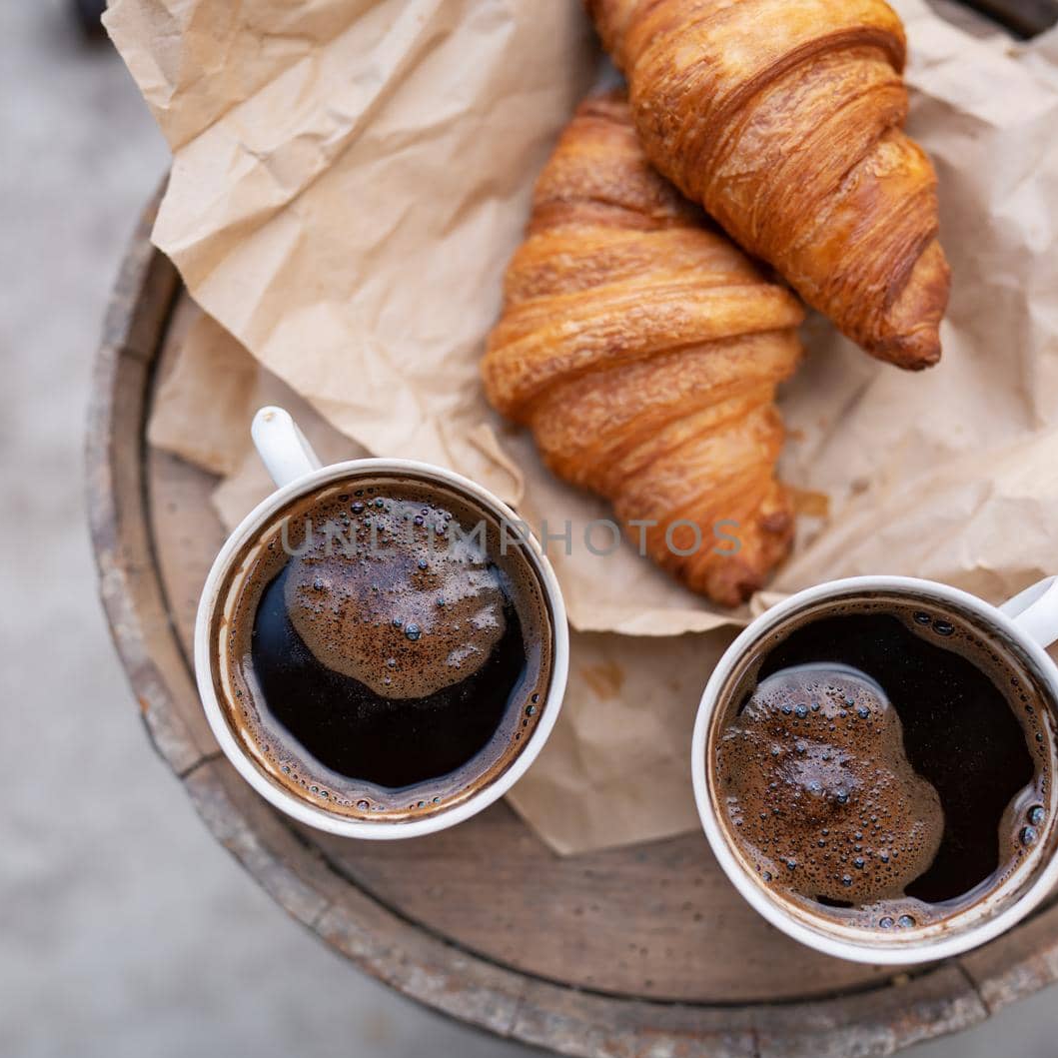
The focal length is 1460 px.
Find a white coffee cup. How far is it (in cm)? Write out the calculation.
Position in the image: (212, 628)
Edges: (264, 408), (446, 826)
Size in the image = sqrt((446 - 264)**2 + (826 - 408)**2) = 456 px
Real size ~ 10.0 cm
Depth = focal length * real size / size in the image = 1460 * 10.0 / 456 = 32.0 cm
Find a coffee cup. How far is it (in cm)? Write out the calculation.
Position in the image: (379, 641)
Edges: (280, 408), (452, 823)
Size in the image = sqrt((452 - 280)**2 + (823 - 408)**2) = 449 px
Real size ~ 10.5 cm
Depth = focal length * real size / size in the image = 1460 * 10.5 / 449 = 34.1 cm
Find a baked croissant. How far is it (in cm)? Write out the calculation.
Position in the image: (648, 359)
Edges: (567, 128), (739, 602)
Size in the image = sqrt((739 - 567)**2 + (602 - 128)**2) = 504 px
Real size ~ 12.6 cm
Depth = focal length * real size / size in the image = 1460 * 12.6 / 504 = 36.5 cm
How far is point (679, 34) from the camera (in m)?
0.346
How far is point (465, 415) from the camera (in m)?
0.383
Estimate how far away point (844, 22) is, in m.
0.339
